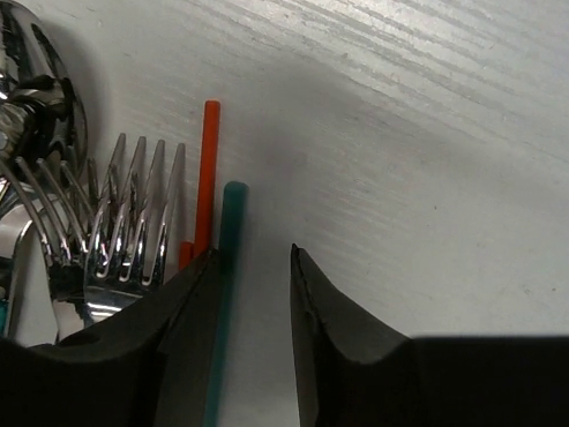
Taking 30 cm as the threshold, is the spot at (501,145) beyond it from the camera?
No.

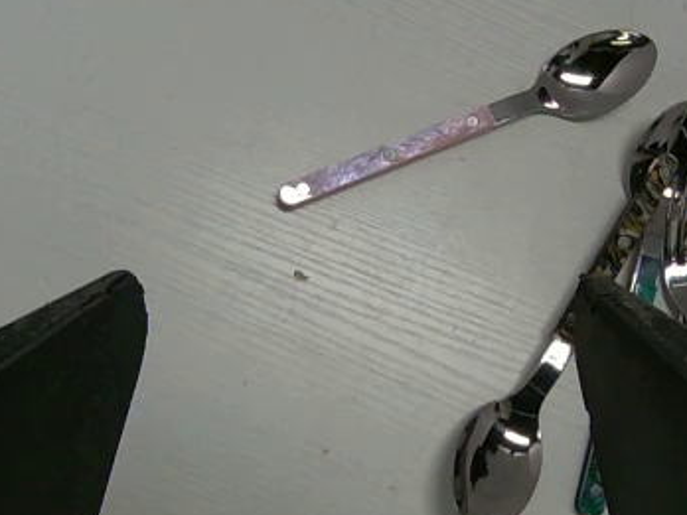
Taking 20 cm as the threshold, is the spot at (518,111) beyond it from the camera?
Yes.

